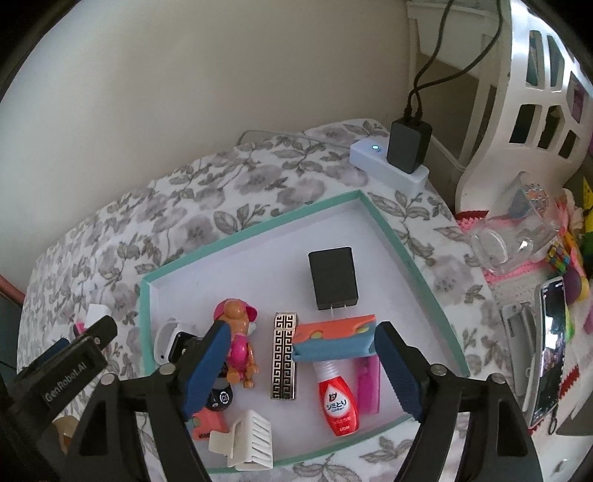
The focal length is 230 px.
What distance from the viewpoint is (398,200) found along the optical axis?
27.5cm

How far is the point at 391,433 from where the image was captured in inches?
5.96

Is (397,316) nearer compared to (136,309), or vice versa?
(397,316)

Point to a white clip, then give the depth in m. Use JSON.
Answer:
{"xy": [244, 439], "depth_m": 0.131}

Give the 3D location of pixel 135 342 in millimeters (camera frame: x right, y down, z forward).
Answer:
(-217, 106, 228)

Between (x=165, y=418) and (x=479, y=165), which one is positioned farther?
(x=479, y=165)

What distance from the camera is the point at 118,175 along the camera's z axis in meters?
0.385

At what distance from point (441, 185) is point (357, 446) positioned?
1.375ft

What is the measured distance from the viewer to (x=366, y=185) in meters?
0.294

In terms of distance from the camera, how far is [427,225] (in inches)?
9.86

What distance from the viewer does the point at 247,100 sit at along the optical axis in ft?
1.145

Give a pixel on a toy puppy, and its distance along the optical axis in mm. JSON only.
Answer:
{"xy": [239, 341], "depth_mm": 178}

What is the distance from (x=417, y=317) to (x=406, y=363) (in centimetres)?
15.0

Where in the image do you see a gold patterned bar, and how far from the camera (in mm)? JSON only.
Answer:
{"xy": [285, 355], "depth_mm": 186}

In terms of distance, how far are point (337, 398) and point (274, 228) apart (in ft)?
0.608

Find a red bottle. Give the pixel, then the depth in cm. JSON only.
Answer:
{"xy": [338, 400], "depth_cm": 15.7}

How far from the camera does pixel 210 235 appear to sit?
0.288m

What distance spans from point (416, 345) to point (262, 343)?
14.8cm

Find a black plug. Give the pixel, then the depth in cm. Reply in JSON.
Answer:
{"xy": [333, 277], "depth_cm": 20.3}

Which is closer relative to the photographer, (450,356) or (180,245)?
(450,356)

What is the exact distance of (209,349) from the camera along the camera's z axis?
0.268ft

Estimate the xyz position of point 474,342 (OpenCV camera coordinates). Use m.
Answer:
(0.179, 0.083, 0.174)
